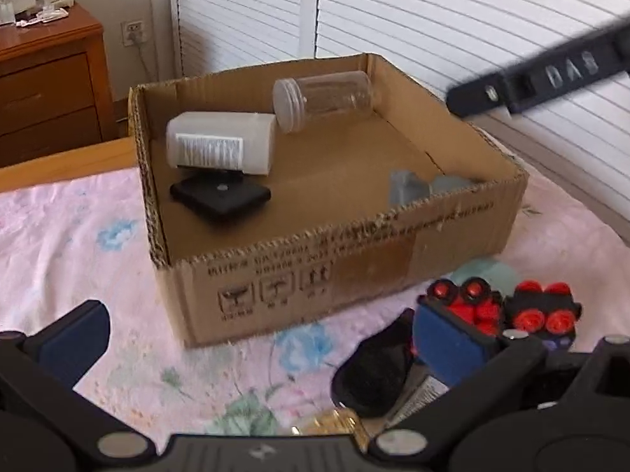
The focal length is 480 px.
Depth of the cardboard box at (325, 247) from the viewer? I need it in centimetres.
25.7 centimetres, roughly.

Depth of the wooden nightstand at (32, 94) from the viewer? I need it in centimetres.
102.6 centimetres, roughly.

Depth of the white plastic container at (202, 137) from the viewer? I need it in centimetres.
36.7 centimetres, roughly.

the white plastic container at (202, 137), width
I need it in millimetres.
47 millimetres wide.

